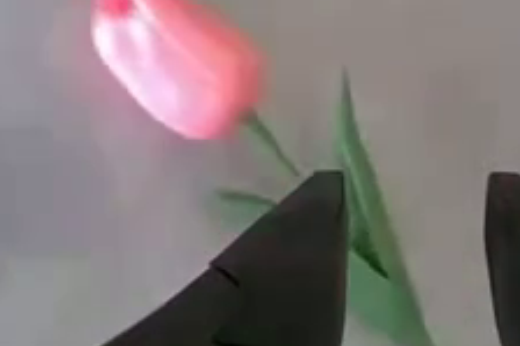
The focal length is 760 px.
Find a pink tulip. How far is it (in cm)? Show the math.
Position in the image: (182, 61)
Edges: (94, 6), (249, 109)
Size in the image = √((249 - 94)² + (109 - 6)²) = 186 px
Real size ≈ 5.0 cm
Depth = focal length × real size / size in the image = 760 × 5.0 / 186 = 20.4 cm
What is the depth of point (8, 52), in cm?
19.8
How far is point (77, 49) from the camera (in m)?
0.207
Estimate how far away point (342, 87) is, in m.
0.249
